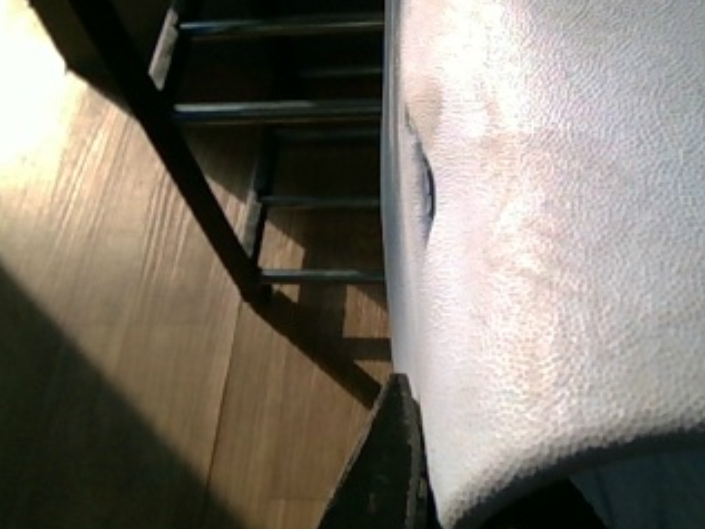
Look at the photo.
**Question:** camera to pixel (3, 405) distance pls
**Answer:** It's 24.1 inches away.

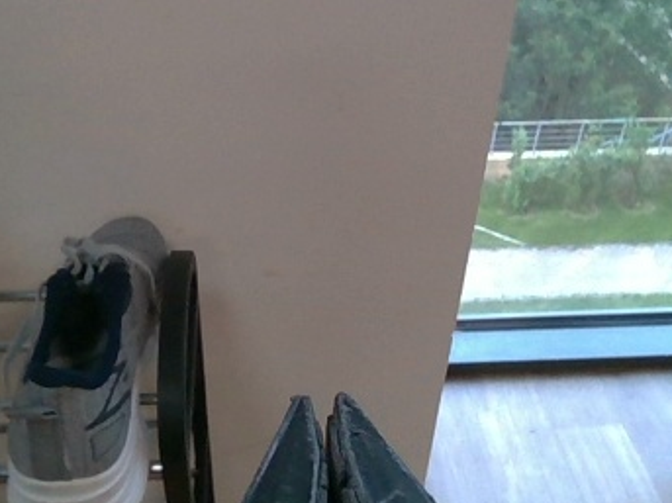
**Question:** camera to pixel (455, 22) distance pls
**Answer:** It's 21.6 inches away.

